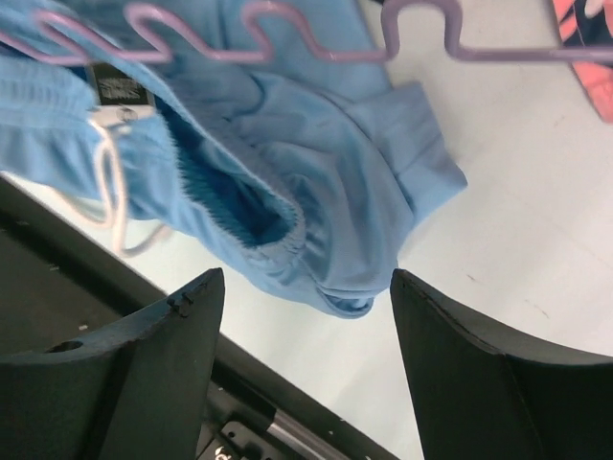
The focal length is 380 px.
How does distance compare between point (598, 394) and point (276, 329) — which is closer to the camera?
point (598, 394)

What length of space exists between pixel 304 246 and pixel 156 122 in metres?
0.125

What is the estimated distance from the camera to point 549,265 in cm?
28.2

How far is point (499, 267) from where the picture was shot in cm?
28.6

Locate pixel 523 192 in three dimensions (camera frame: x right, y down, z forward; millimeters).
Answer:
(157, -29, 273)

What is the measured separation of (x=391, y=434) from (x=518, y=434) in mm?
300

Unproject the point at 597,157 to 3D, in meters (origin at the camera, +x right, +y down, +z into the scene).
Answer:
(0.204, -0.053, 0.264)

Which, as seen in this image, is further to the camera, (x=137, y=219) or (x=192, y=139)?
(x=137, y=219)

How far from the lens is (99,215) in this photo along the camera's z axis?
1.017 feet

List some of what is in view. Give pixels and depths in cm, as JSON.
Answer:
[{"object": "white drawstring", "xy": [110, 182], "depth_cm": 28.3}, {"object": "shorts", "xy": [335, 144], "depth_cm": 25.0}]

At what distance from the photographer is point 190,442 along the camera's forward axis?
106mm

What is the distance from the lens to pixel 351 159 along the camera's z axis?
24.7 cm

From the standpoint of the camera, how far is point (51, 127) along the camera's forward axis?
0.863 ft

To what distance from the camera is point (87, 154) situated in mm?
278

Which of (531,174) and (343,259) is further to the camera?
(531,174)

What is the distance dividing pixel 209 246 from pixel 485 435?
0.792 feet

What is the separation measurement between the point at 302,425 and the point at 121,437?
0.987 feet

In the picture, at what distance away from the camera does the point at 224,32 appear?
0.860 ft
